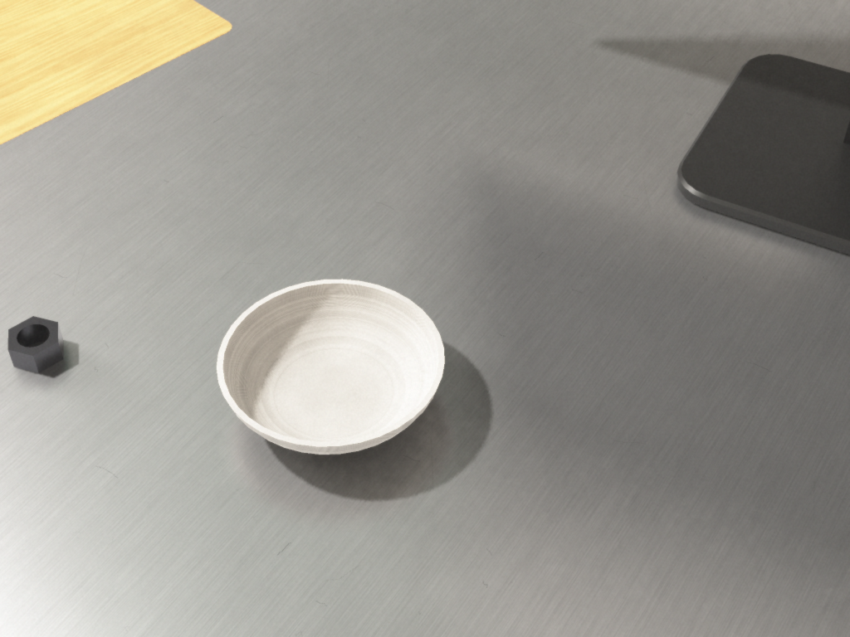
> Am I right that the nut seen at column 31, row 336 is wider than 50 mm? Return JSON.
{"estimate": false}
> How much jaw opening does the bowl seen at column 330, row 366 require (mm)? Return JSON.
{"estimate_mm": 112}
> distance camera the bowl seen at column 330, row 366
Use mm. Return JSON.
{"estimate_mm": 649}
